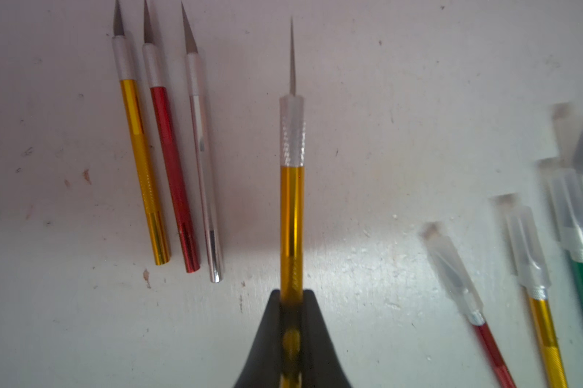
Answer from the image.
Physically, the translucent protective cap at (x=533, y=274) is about 52 mm in length.
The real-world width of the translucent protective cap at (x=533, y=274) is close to 16 mm.
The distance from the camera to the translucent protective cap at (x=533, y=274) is 136 mm.
